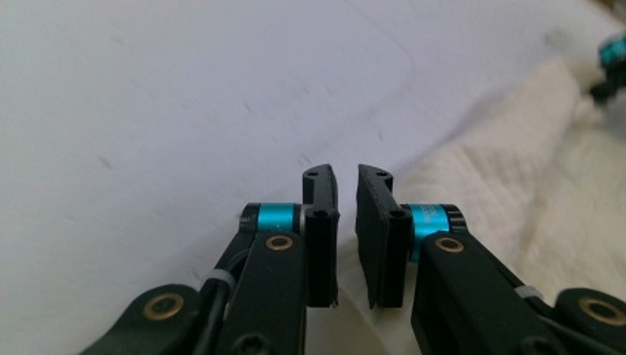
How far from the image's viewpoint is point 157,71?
149 millimetres

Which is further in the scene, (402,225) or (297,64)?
(297,64)

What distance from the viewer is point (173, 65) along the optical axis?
0.503 feet

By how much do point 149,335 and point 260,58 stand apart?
0.15 metres

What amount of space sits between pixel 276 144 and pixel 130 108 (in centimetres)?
6.4

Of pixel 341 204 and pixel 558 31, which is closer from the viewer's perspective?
pixel 341 204

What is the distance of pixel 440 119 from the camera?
0.19 metres

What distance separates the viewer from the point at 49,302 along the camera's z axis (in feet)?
0.32

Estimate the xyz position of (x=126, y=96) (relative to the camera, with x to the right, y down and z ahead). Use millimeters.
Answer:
(-81, -35, 138)

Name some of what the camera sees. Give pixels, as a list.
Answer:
- cloth (516, 184)

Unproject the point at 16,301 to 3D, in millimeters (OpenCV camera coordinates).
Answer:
(-87, 36, 94)

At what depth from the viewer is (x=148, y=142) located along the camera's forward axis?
0.428 feet

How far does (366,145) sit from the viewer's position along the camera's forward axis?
0.16m

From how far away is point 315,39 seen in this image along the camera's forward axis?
0.19m

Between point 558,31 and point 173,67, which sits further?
point 558,31

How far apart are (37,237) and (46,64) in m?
0.08

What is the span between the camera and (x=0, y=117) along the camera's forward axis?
0.12 metres

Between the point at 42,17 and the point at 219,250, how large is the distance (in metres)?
0.14
